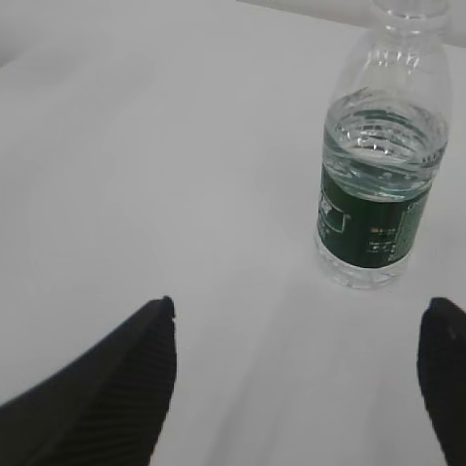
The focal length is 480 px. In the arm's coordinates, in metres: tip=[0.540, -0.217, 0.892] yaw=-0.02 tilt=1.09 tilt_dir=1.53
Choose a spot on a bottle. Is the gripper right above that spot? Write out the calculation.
Bottle: pixel (381, 184)
Spot straight below the gripper: (279, 444)
Gap right in the image ≈ 0.044 m
Gap up in the image ≈ 0.094 m
Image right, in the arm's axes = (cos(yaw), sin(yaw)) = (cos(-0.02), sin(-0.02)) = (1.000, -0.020)
Image up, in the arm's axes = (-sin(yaw), cos(yaw)) = (0.020, 1.000)
Move = gap right * image right + gap up * image up = 0.044 * (1.000, -0.020) + 0.094 * (0.020, 1.000) = (0.046, 0.093) m
Goal = tip + move = (0.540, -0.217) + (0.046, 0.093) = (0.586, -0.124) m
Length of the move = sqrt(0.046^2 + 0.093^2) = 0.104 m
Lined up (within 0.02 m)? 0.104 >= 0.02, so no
